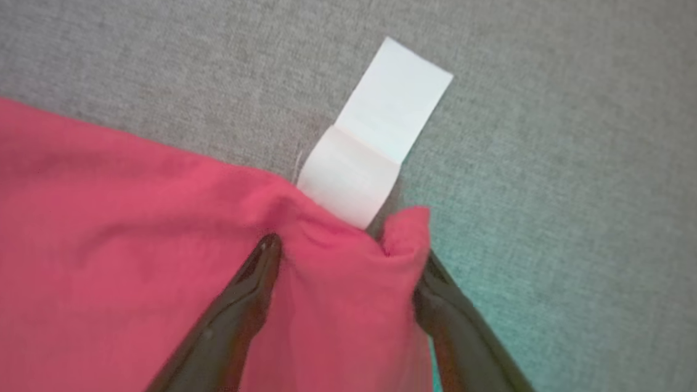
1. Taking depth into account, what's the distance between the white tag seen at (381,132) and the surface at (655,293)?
116 millimetres
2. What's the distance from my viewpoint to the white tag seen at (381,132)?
102 millimetres
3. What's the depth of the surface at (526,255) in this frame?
104 millimetres
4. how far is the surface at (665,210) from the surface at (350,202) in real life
116 millimetres
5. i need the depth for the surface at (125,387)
96 millimetres
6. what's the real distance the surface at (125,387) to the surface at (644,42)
227 millimetres
